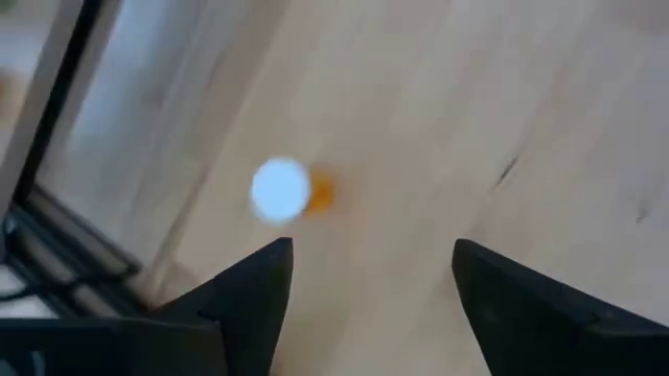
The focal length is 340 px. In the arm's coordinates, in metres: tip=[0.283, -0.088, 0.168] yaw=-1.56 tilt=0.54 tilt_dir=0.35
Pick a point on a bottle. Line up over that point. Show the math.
Bottle: pixel (284, 190)
Going straight down, the gripper lands at: (392, 246)
Error right in the image ~ -0.070 m
Error up in the image ~ 0.039 m
Image right, in the arm's axes = (cos(yaw), sin(yaw)) = (cos(-1.56), sin(-1.56)) = (0.011, -1.000)
Image up, in the arm's axes = (-sin(yaw), cos(yaw)) = (1.000, 0.011)
Move = error right * image right + error up * image up = -0.070 * (0.011, -1.000) + 0.039 * (1.000, 0.011) = (0.038, 0.070) m
New position = tip + move = (0.283, -0.088) + (0.038, 0.070) = (0.321, -0.018) m
Distance to move = sqrt(0.038**2 + 0.070**2) = 0.080 m
Lined up to begin with (within 0.02 m)? 0.080 >= 0.02, so no
